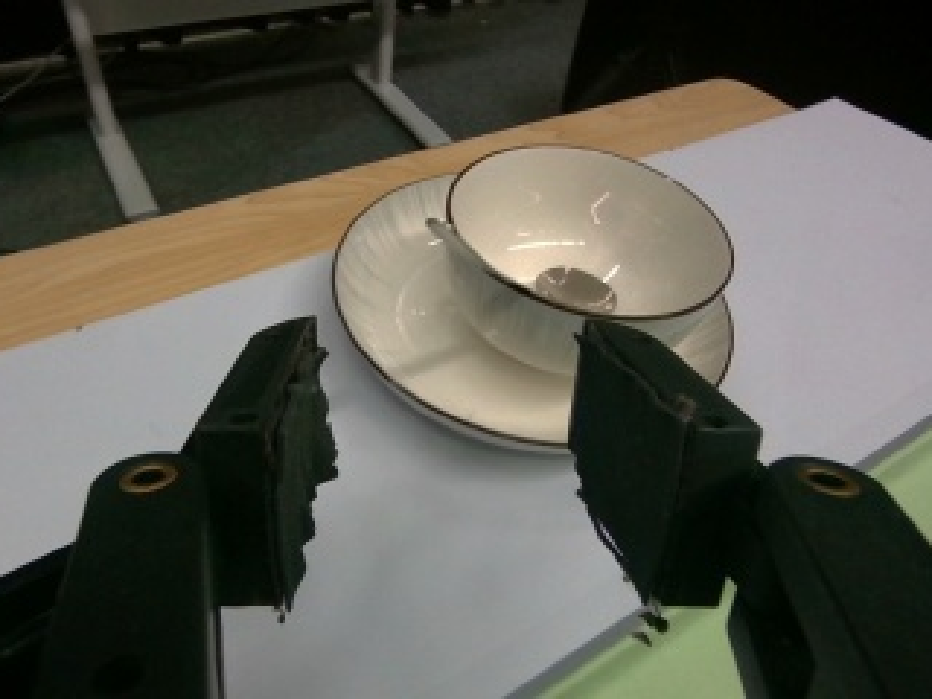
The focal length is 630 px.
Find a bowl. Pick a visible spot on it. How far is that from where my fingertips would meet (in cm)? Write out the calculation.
Where the fingertips would meet: pixel (444, 391), depth ≈ 11.4 cm
Bowl: pixel (583, 240), depth ≈ 29.9 cm
Forward = object depth − fingertip depth = 29.9 − 11.4 = 18.5 cm
Right of the fingertips ≈ 8.2 cm
Down from the fingertips ≈ -6.0 cm
Total distance = √(forward² + right² + down²) = √(18.5² + 8.2² + (-6.0)²) = 21.1 cm
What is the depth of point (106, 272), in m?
0.354
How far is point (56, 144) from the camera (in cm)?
157.2
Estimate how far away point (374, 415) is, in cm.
27.4
